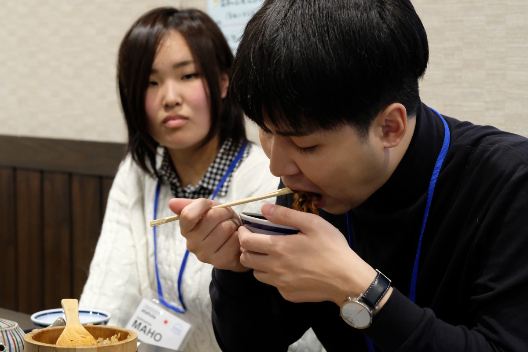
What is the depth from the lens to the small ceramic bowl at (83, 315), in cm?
132.0
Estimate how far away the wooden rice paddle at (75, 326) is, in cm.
97.6
